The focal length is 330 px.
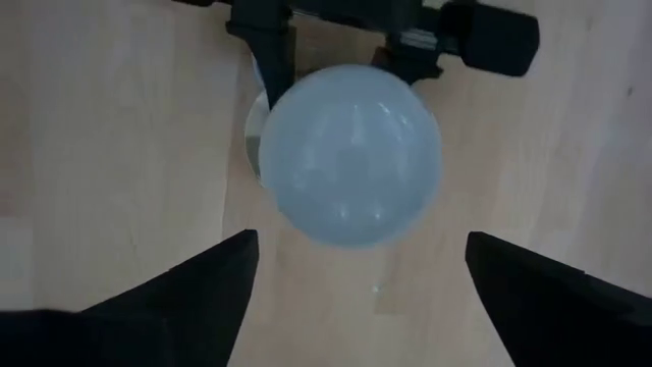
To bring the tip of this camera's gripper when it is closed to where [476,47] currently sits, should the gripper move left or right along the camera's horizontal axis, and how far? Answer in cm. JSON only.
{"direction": "right", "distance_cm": 6.1}

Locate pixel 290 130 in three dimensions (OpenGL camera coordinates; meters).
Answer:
(-0.014, 0.021, -0.128)

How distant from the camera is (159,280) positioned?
72 millimetres

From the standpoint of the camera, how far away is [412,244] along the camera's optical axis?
10.90 inches

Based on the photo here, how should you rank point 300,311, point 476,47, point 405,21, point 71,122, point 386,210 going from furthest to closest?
point 300,311 > point 71,122 > point 476,47 > point 386,210 > point 405,21

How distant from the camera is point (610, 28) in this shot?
255 millimetres

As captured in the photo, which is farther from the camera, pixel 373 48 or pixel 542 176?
pixel 542 176

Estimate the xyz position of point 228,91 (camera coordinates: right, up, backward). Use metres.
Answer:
(-0.071, 0.068, -0.240)

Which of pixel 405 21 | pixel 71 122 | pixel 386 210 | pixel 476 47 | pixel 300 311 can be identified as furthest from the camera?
pixel 300 311

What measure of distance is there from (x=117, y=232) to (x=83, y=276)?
0.044 m

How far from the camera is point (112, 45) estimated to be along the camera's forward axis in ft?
0.727

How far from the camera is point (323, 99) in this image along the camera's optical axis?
125 millimetres

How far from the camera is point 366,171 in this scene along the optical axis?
0.427 feet

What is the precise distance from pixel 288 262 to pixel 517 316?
0.205m

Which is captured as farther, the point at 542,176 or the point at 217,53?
the point at 542,176

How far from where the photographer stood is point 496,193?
0.905ft

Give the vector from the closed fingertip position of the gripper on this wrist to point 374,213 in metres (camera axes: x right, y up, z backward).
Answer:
(0.009, 0.007, -0.026)

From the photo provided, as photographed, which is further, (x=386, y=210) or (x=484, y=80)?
(x=484, y=80)

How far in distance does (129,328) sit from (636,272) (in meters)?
0.413

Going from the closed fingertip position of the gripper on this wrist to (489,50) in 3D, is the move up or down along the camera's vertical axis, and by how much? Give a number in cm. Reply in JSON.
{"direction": "up", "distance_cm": 8.3}

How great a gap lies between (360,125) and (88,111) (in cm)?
20.9

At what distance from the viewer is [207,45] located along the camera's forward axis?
0.233 metres

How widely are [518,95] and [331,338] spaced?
251 mm

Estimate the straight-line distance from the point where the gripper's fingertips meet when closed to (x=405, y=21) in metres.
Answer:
0.075

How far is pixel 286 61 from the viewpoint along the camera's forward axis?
0.600 ft

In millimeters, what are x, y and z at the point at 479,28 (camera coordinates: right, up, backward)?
(72, 75, -156)

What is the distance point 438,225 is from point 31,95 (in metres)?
0.313
